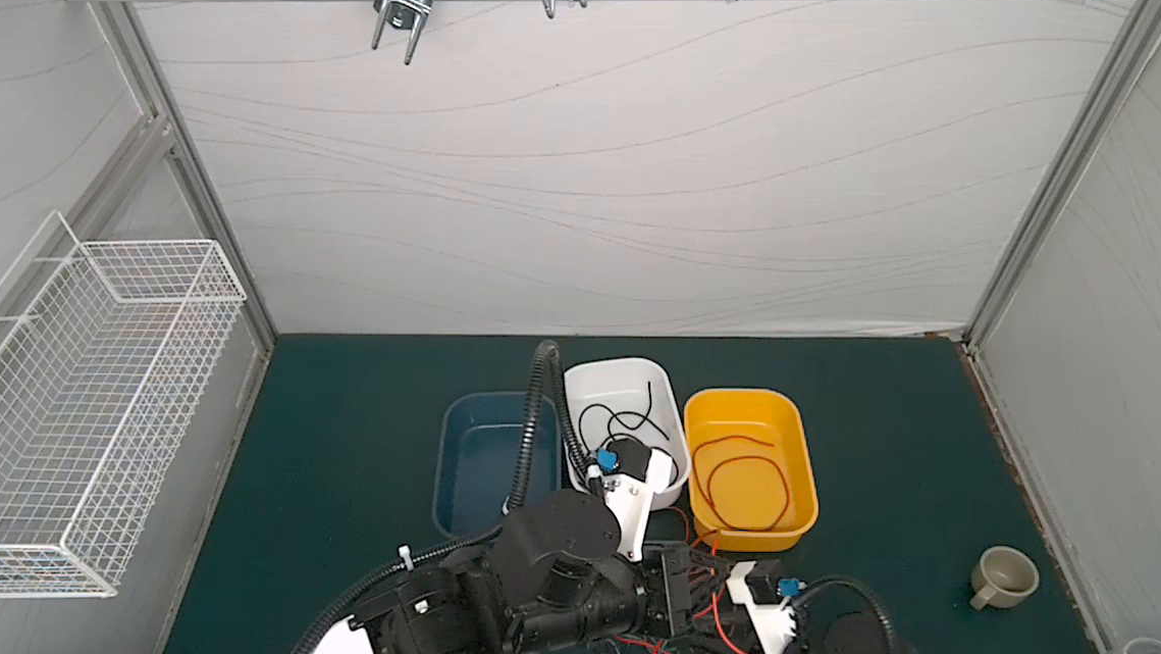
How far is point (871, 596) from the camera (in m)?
0.56
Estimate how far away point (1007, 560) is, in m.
0.94
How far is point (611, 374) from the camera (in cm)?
110.0
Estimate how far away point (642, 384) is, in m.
1.14
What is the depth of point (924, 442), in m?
1.11
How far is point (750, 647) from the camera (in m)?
0.69
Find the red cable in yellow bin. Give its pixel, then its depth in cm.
(706, 485), 105.0 cm
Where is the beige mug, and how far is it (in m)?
(1002, 576), 0.955 m
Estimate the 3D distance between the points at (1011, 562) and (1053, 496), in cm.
23.0
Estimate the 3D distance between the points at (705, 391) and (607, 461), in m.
0.52
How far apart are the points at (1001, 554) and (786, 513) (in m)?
0.26
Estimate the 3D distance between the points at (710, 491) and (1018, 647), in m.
0.42
